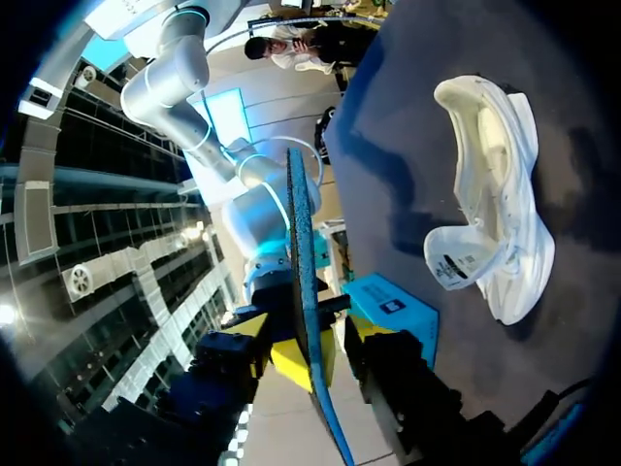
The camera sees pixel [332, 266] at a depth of 2.1 m.
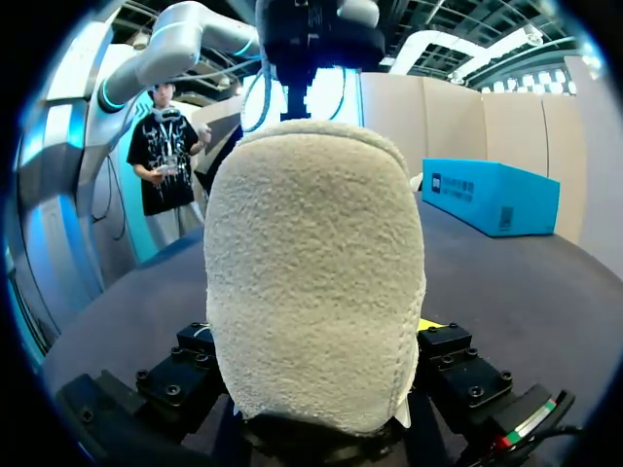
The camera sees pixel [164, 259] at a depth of 0.3 m.
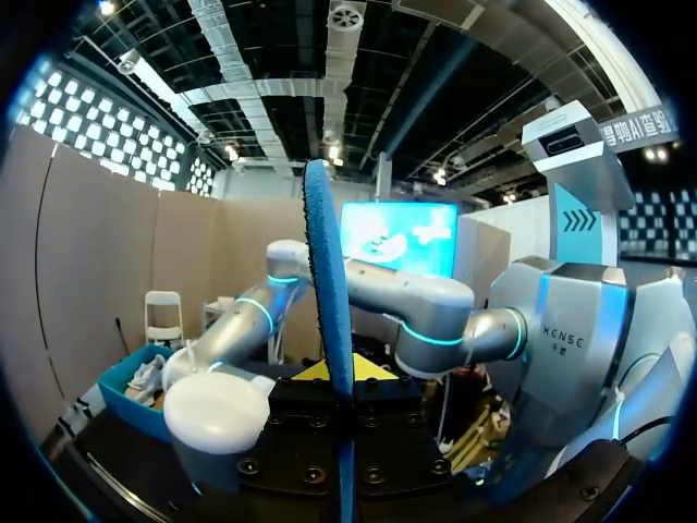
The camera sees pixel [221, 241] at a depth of 2.5 m.
